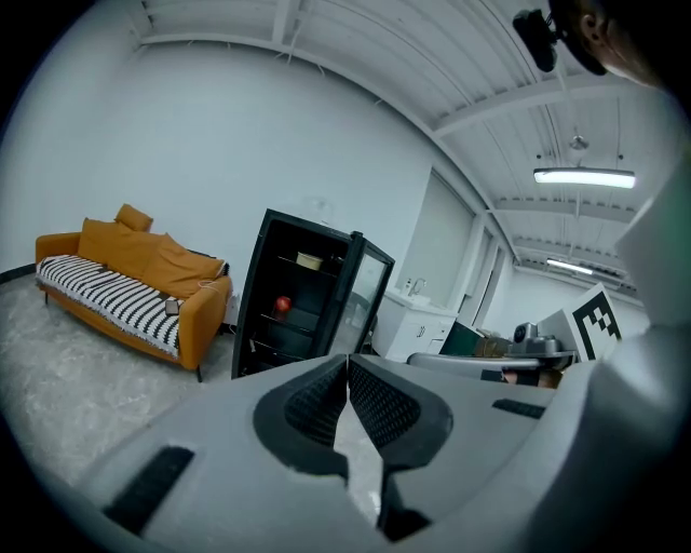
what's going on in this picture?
a gripper's fingers are in front of a room with an orange sofa, an open black mini fridge and a white sink cabinet along the walls.

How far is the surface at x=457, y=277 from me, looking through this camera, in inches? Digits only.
98

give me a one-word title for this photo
gripper

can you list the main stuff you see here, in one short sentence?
there's a sofa with cushions and a striped throw, a small fridge with a red item inside, a sink, ceiling lights and a black and white marker.

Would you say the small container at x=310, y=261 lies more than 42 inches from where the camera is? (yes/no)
No

